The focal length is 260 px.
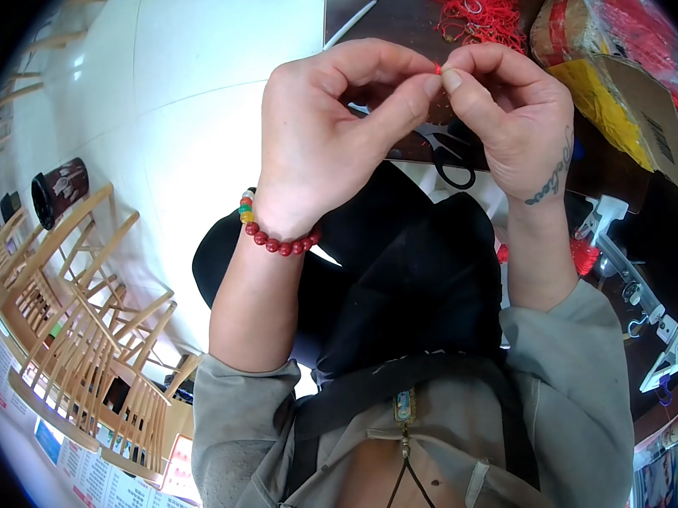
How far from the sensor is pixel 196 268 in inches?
10.47

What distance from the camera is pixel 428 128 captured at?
21.5 cm

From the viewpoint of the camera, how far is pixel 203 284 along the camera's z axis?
0.268 m

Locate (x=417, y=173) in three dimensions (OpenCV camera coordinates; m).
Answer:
(0.209, -0.219, 0.658)

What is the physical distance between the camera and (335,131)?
0.357ft

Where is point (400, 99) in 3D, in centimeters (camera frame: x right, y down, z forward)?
(2.8, -7.5, 10.7)

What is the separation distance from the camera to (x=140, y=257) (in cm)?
103.1

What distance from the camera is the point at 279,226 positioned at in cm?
14.3

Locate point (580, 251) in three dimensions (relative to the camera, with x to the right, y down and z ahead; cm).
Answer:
(37.1, -1.0, 27.6)

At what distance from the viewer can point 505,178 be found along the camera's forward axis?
12.5 cm

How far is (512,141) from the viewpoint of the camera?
4.10 inches

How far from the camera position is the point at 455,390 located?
175 mm
